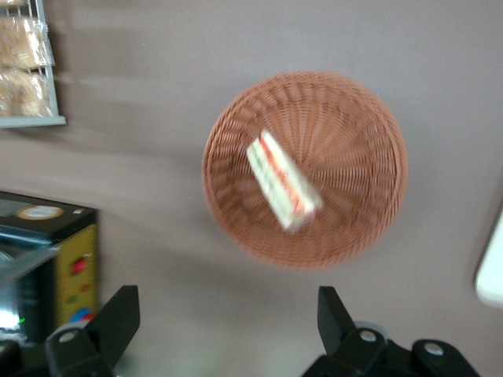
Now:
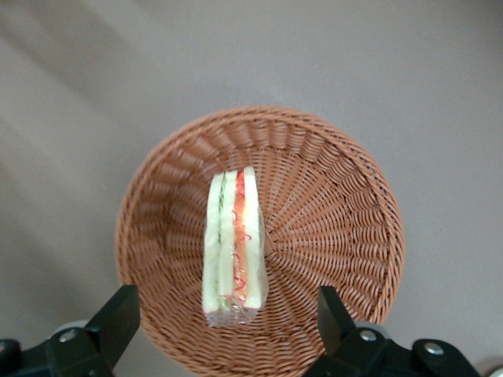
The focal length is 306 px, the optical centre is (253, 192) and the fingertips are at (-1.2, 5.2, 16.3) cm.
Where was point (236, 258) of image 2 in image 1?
[285, 189]
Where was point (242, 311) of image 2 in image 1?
[305, 216]
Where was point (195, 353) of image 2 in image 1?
[288, 256]
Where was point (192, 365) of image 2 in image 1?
[290, 263]
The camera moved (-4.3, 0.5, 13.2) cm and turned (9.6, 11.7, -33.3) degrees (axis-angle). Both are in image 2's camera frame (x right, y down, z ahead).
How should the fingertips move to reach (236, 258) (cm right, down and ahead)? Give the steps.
In image 1: (285, 189)
Lens distortion: small
Corrected for the turn = (285, 189) rotated by (-9.6, -11.7, 33.3) degrees = (207, 239)
Disparity in x = 207 - 236 = -29 px
Pixels from centre = 207 - 253 = -46 px
Depth = (focal length * move right - pixels from centre * move ahead) / disparity = (306 * (-4.3) - (-46) * 13.2) / (-29) = (-1315.8 - (-607.2)) / (-29) = -708.6 / (-29) = 24.4 cm
Right of the camera = (x - centre x) * depth / focal length = (236 - 253) * 24.4 / 306 = -1.4 cm
Down from the camera = (y - centre y) * depth / focal length = (258 - 192) * 24.4 / 306 = 5.3 cm
From the fingertips = (right, down, depth) - fingertips = (-1.4, 5.3, 24.4) - (-1.2, 5.2, 16.3) = (-0.2, 0.1, 8.1) cm
Would closing now pinch that exact spot? no
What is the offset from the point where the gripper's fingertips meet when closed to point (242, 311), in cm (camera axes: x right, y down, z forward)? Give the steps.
In image 1: (305, 216)
Lens distortion: small
Corrected for the turn = (305, 216) rotated by (-9.6, -11.7, 33.3) degrees = (209, 273)
Disparity in y = 273 - 311 = -38 px
Pixels from centre = 273 - 192 = 81 px
Depth = (focal length * move down - pixels from centre * move ahead) / disparity = (306 * 0.5 - 81 * 13.2) / (-38) = (153 - 1069.2) / (-38) = -916.2 / (-38) = 24.1 cm
Right of the camera = (x - centre x) * depth / focal length = (242 - 253) * 24.1 / 306 = -0.9 cm
Down from the camera = (y - centre y) * depth / focal length = (311 - 192) * 24.1 / 306 = 9.4 cm
From the fingertips = (right, down, depth) - fingertips = (-0.9, 9.4, 24.1) - (-1.2, 5.2, 16.3) = (0.3, 4.2, 7.8) cm
Would closing now pinch that exact spot? no
